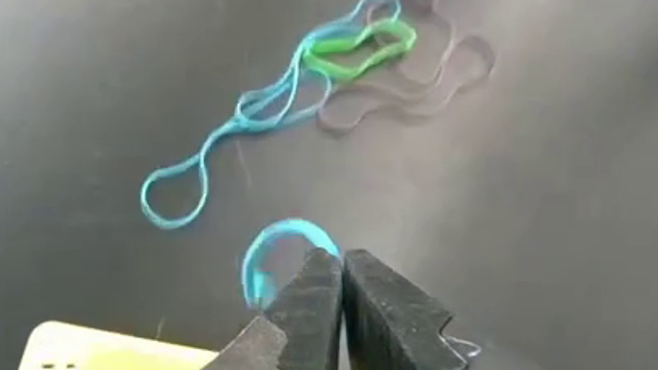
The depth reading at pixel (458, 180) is 13.9 inches.
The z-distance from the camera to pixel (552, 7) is 16.1 inches.
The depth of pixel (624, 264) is 14.1 inches.
